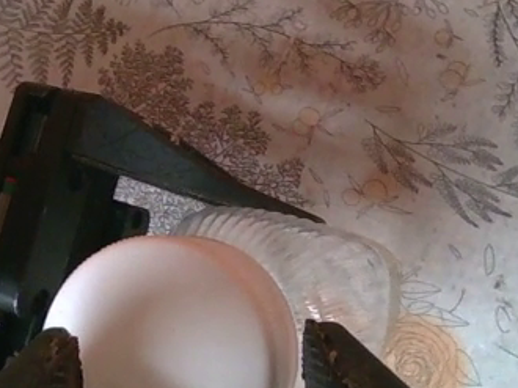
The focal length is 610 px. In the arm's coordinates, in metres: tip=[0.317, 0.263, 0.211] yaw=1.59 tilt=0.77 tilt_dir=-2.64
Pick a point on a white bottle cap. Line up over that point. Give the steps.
White bottle cap: pixel (171, 355)
Going straight down, the gripper lands at: (200, 353)
Error right in the image: about -0.005 m
Error up in the image: about -0.001 m
Image right, in the arm's axes = (cos(yaw), sin(yaw)) = (cos(1.59), sin(1.59)) = (-0.019, 1.000)
Image up, in the arm's axes = (-sin(yaw), cos(yaw)) = (-1.000, -0.019)
Move = error right * image right + error up * image up = -0.005 * (-0.019, 1.000) + (-0.001) * (-1.000, -0.019) = (0.001, -0.005) m
Target = tip + move = (0.317, 0.263) + (0.001, -0.005) = (0.318, 0.258) m
Length of the move = sqrt(0.001^2 + (-0.005)^2) = 0.005 m
Lined up to begin with (within 0.02 m)? 0.005 < 0.02, so yes
